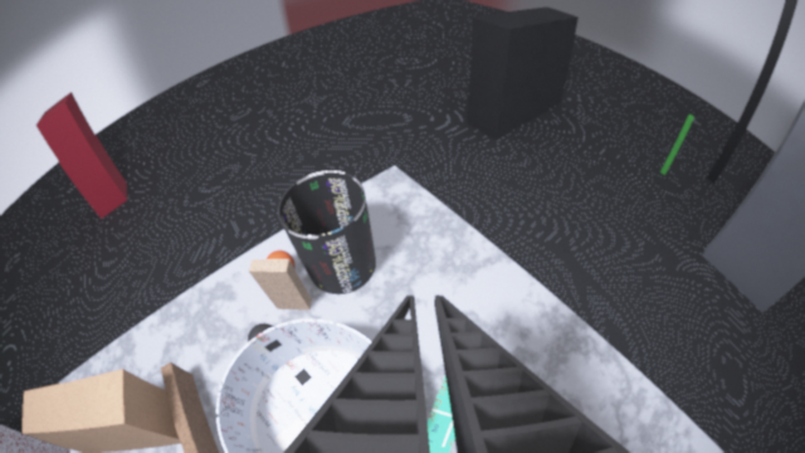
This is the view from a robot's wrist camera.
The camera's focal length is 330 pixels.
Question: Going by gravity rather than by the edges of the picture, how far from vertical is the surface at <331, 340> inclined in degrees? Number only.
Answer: 3

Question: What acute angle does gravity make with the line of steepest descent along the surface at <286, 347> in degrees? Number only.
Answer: 3

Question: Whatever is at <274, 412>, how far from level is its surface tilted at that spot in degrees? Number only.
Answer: 0

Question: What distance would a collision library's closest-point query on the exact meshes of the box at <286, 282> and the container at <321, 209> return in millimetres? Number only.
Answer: 16

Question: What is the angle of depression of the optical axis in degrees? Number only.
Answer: 50

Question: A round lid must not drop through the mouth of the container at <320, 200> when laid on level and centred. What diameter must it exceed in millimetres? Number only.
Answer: 97

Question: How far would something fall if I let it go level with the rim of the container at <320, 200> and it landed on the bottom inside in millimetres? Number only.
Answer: 122

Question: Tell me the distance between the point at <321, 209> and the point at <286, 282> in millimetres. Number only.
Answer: 117

